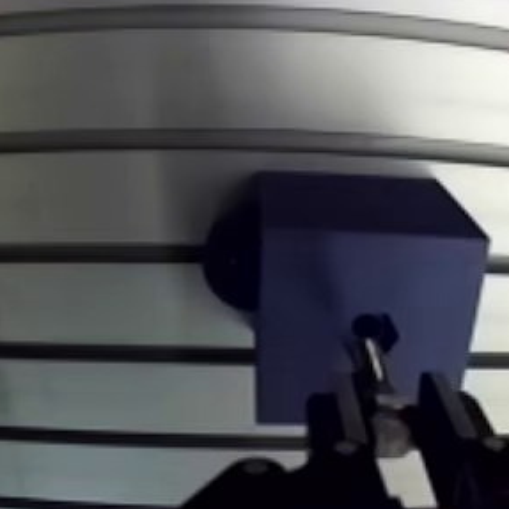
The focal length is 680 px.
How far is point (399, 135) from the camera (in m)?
0.267
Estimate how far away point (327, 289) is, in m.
0.220
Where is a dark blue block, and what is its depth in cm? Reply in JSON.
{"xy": [375, 245], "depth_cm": 21.3}
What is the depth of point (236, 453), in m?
0.342
